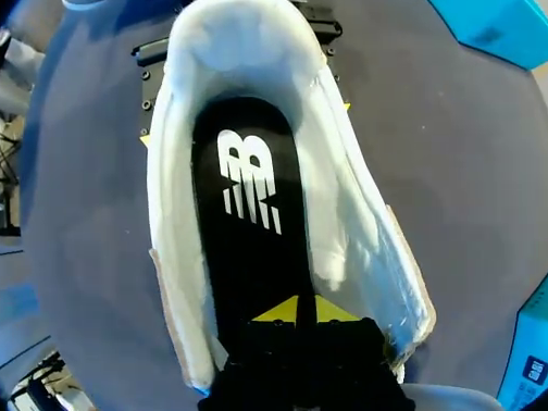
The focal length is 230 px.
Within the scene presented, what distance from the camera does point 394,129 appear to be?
0.167 m

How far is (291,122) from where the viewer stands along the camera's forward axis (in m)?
0.114

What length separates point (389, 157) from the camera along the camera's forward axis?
0.166 meters

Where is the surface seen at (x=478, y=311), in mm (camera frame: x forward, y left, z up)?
(160, -228, -122)

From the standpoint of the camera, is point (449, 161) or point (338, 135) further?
point (449, 161)

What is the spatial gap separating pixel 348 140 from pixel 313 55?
0.111 ft

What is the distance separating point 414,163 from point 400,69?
10.0cm

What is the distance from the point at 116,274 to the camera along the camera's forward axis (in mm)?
159

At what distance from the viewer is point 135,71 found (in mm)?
167

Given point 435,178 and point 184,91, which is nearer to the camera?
point 184,91

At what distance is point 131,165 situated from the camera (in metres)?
0.163

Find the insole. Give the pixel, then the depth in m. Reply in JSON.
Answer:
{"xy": [256, 216], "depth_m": 0.122}

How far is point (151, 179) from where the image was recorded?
0.077 meters

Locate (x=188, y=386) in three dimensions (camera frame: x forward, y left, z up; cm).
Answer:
(14.8, 8.5, -15.9)

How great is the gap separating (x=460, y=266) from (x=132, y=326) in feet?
1.036

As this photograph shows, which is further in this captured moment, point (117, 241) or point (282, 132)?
point (117, 241)

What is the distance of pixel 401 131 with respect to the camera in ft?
0.549

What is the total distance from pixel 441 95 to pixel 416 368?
0.954ft
